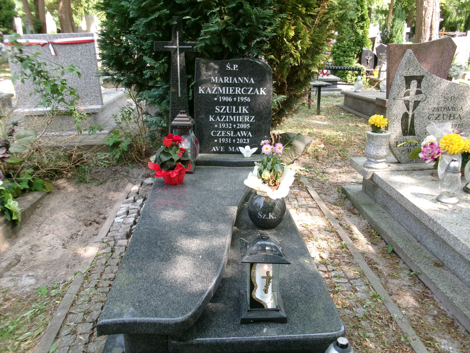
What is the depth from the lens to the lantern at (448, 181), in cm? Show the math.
Edge pixels: (454, 158), (447, 203)
True span parallel to the image plane ≈ 29.0 cm
Span in the image = √((454 − 447)² + (203 − 158)²) = 46 px
Focal length ≈ 380 px
Depth = focal length × true span / span in the image = 380 × 29.0 / 46 = 239.6 cm
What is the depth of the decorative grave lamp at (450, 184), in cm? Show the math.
Edge pixels: (454, 158), (447, 204)
True span parallel to the image plane ≈ 29.0 cm
Span in the image = √((454 − 447)² + (204 − 158)²) = 47 px
Depth = focal length × true span / span in the image = 380 × 29.0 / 47 = 234.5 cm
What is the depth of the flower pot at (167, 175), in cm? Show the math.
Edge pixels: (147, 164), (191, 165)
True span parallel to the image plane ≈ 29.3 cm
Span in the image = √((191 − 147)² + (165 − 164)²) = 44 px
Depth = focal length × true span / span in the image = 380 × 29.3 / 44 = 253.0 cm
